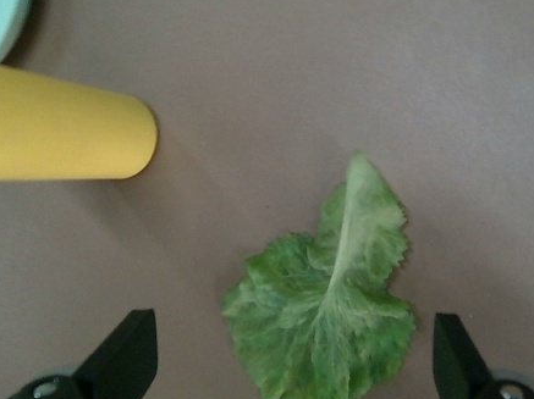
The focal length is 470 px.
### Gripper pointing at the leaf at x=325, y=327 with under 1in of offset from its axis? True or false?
False.

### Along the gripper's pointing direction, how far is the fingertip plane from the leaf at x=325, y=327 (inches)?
About 5in, forward only.

